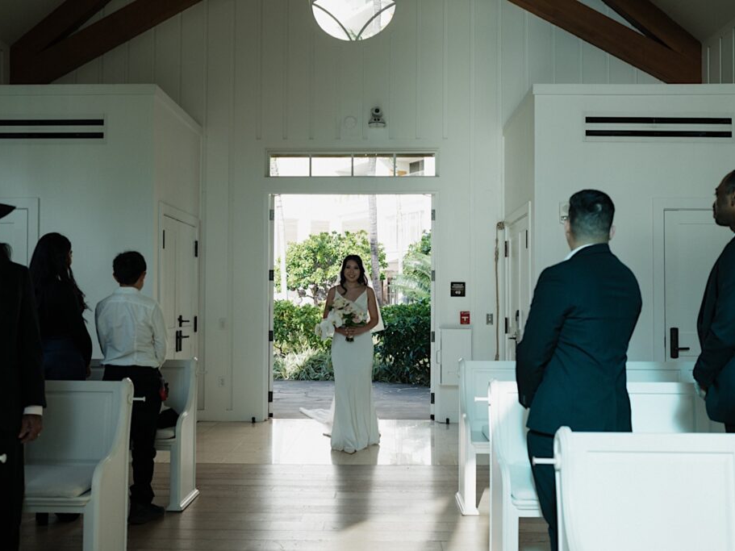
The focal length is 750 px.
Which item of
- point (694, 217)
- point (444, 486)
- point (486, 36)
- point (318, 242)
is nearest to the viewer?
point (444, 486)

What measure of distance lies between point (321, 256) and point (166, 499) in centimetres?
1173

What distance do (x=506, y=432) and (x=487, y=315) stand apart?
478cm

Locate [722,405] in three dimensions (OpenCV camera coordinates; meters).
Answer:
(1.46, 0.53, 3.08)

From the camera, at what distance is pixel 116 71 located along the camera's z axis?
8.58 m

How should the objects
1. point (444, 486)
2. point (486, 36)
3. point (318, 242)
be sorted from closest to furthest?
1. point (444, 486)
2. point (486, 36)
3. point (318, 242)

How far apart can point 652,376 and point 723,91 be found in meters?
3.15

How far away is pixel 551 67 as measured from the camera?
27.7ft

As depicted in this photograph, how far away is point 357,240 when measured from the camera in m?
17.1

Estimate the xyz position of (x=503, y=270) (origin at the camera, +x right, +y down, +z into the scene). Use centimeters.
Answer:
(151, -5, 830)

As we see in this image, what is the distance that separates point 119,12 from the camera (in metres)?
8.15

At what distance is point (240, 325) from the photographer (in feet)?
28.2

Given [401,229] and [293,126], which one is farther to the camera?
[401,229]

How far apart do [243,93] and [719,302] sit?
6.61 meters

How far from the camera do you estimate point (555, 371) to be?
270 centimetres

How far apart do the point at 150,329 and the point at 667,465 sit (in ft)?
10.7

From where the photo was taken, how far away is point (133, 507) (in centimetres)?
470

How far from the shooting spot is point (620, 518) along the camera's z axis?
228 cm

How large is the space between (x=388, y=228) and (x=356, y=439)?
495 inches

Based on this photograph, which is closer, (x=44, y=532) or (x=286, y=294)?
(x=44, y=532)

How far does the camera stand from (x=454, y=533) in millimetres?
4475

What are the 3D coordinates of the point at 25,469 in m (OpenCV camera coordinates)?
(-1.68, 0.95, 3.70)

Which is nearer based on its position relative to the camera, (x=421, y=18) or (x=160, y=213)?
(x=160, y=213)
